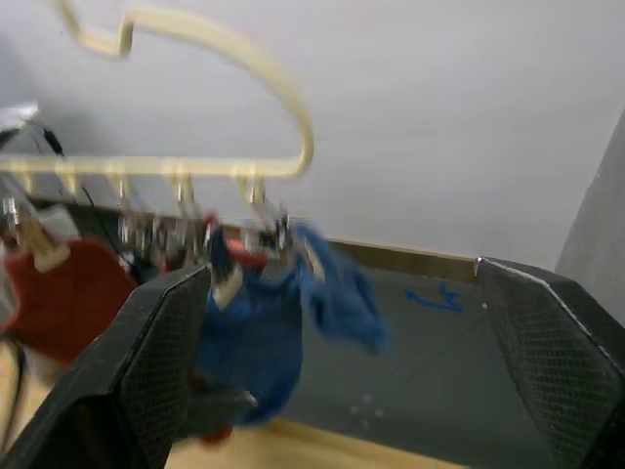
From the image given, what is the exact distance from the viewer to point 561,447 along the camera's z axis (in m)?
0.072

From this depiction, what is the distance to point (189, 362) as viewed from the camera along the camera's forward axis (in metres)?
0.087

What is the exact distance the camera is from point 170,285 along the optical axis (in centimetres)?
7.9

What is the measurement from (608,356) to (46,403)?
0.289 feet

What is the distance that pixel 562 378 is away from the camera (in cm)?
6.9

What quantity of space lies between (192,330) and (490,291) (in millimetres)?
74

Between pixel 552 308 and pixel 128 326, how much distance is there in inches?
3.09

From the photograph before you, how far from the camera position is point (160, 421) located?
0.231 ft

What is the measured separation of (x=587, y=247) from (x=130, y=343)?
1015 millimetres

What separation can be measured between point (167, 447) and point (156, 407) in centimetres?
1.2

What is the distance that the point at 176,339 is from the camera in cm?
7.8

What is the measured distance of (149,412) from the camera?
0.066 meters

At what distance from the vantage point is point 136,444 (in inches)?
2.50

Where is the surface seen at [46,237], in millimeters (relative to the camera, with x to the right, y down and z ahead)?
(-174, 3, 248)

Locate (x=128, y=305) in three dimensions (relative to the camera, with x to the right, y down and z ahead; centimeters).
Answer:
(-3.7, 1.4, 7.6)

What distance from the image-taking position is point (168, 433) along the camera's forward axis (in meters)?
0.073

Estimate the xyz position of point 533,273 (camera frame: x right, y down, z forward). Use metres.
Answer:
(0.048, 0.008, 0.082)
